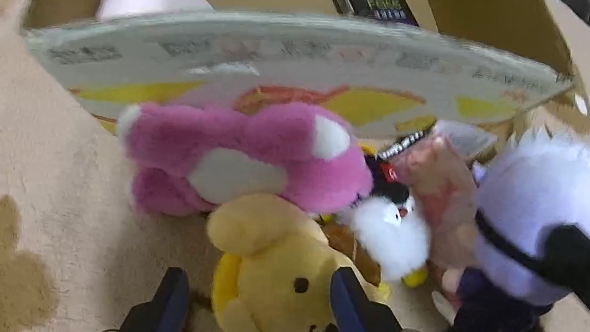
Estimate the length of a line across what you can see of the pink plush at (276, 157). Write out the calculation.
Real size ~ 10.5 cm
Edge pixels: (130, 159), (363, 157)
Apparent size = sqrt((363 - 130)**2 + (159 - 157)**2) = 233 px
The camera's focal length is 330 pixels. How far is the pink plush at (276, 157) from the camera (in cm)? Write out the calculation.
Distance = focal length * real size / apparent size = 330 * 10.5 / 233 = 14.9 cm
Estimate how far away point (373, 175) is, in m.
0.161
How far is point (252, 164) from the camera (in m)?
0.139
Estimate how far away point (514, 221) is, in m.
0.092
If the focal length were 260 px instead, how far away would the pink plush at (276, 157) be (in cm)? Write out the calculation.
Distance = focal length * real size / apparent size = 260 * 10.5 / 233 = 11.7 cm
